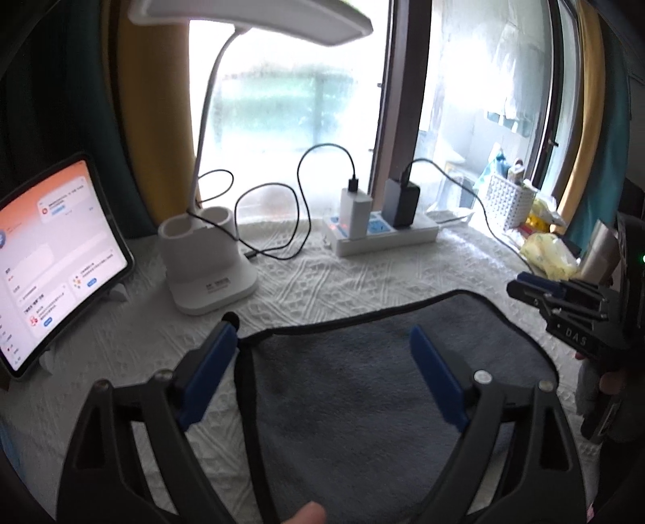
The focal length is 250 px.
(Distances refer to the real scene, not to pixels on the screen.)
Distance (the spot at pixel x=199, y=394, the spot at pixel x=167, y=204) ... 316 mm
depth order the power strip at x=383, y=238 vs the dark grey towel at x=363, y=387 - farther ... the power strip
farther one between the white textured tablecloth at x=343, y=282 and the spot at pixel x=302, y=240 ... the spot at pixel x=302, y=240
